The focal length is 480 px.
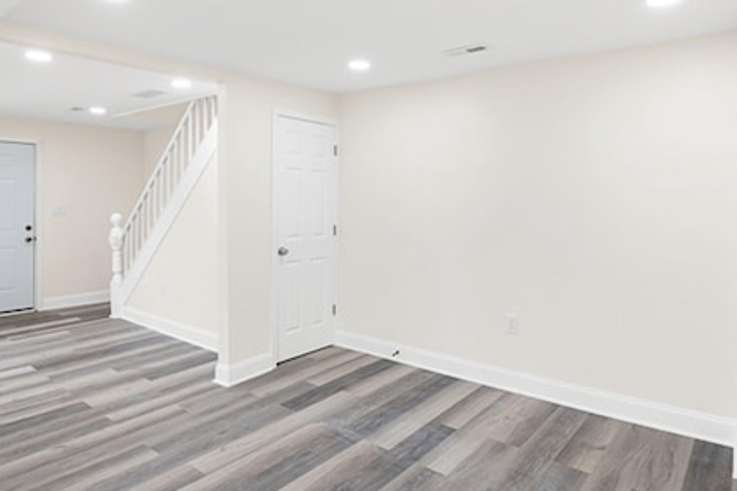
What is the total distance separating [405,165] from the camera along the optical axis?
4.14m

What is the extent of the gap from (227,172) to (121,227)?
3422 millimetres

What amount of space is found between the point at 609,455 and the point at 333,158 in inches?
122

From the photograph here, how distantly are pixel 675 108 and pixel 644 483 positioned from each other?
2.10 meters

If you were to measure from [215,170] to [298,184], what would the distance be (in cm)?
85

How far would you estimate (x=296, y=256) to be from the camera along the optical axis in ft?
14.0

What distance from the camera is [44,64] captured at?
3.35 m

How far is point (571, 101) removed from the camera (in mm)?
3288

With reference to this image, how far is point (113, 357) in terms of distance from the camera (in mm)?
4304

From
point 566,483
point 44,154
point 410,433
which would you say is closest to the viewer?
point 566,483

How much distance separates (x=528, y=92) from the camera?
11.3 ft

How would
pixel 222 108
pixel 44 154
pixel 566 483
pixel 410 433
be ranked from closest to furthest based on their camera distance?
pixel 566 483, pixel 410 433, pixel 222 108, pixel 44 154

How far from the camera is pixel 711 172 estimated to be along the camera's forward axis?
9.38 ft

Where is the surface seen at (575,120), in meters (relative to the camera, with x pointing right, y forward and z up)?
(1.40, 3.29, 0.87)

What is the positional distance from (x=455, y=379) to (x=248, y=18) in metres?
2.99

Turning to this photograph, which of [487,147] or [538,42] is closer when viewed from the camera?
[538,42]

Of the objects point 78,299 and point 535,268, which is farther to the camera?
point 78,299

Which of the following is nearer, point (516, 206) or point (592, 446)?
point (592, 446)

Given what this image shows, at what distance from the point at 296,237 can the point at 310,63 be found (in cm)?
154

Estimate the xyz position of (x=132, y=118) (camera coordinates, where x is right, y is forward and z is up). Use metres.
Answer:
(-2.93, 5.72, 1.58)

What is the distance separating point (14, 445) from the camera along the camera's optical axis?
9.10 ft

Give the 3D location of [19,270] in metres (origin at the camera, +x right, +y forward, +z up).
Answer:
(-4.32, 5.84, -0.30)

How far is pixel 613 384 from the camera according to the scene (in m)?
3.31
